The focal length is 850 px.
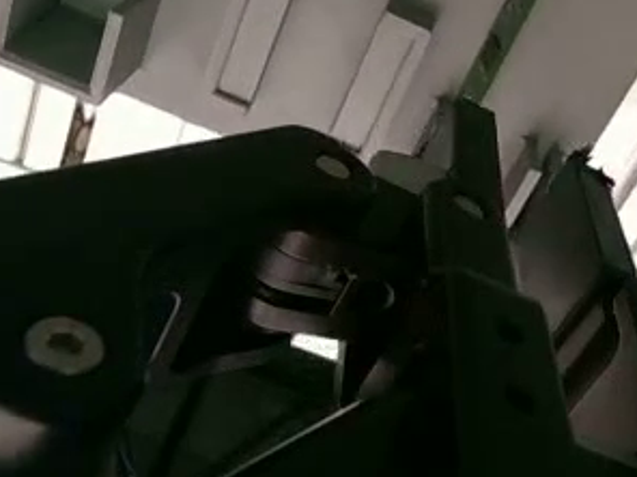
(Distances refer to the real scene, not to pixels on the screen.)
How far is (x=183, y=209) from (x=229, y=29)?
0.210 meters

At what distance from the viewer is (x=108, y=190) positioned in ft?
0.306

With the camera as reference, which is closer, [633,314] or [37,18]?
[633,314]

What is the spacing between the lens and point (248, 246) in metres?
0.104

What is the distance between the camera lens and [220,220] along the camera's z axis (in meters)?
0.096

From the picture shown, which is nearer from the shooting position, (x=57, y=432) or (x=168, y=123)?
(x=57, y=432)

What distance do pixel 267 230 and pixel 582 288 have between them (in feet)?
0.163

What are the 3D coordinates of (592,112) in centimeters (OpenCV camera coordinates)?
(9.9, -4.6, 29.6)

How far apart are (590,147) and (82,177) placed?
245 millimetres

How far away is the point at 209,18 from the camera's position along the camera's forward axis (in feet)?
0.991

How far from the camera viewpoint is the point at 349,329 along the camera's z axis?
0.111 metres

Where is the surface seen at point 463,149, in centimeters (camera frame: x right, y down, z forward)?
(2.2, -1.4, 13.0)

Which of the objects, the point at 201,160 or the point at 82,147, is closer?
the point at 201,160

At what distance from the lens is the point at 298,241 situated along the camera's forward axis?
0.344 feet

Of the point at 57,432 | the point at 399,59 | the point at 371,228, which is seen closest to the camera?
the point at 57,432

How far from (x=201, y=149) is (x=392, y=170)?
3.1 cm

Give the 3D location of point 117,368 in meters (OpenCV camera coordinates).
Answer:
(-0.016, 0.011, 0.073)

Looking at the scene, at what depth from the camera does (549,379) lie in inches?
3.34

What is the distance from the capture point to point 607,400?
0.109 meters

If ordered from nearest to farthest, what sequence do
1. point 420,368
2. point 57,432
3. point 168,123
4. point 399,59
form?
point 57,432 < point 420,368 < point 399,59 < point 168,123

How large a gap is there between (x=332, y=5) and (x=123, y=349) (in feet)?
0.768

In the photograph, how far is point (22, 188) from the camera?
8.9 cm

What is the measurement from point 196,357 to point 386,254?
1.02 inches
